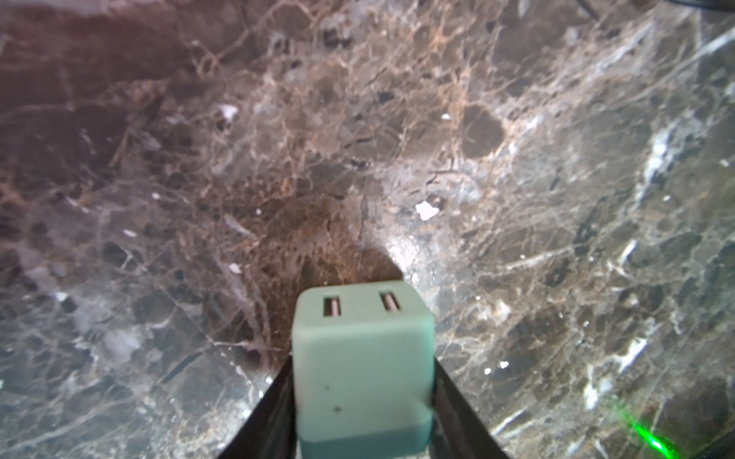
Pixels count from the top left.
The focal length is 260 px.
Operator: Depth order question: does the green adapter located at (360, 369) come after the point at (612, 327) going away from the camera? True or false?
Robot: false
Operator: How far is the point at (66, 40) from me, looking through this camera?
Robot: about 6.5 centimetres
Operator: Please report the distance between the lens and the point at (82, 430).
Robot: about 8.9 centimetres
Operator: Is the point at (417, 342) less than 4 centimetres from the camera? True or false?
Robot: false
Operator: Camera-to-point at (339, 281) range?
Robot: about 9.2 centimetres
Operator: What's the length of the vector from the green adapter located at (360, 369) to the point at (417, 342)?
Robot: about 1.7 centimetres
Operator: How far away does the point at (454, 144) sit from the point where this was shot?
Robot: about 8.8 centimetres
